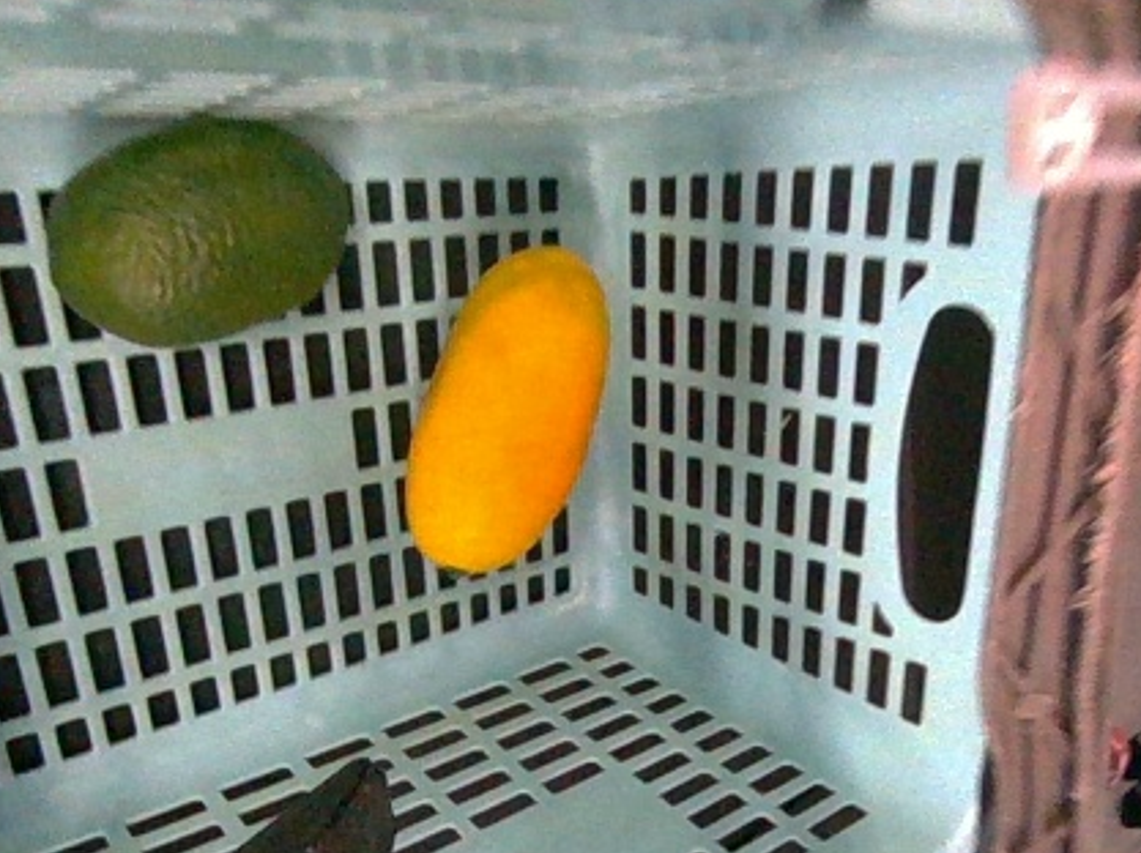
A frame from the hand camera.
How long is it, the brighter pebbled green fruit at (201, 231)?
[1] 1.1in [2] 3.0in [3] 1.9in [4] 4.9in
2
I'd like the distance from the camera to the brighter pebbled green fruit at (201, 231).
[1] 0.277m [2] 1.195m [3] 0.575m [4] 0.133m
1
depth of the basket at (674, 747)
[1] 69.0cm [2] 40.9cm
2
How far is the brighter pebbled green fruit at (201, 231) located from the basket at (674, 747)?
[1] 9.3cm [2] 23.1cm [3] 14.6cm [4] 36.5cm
2
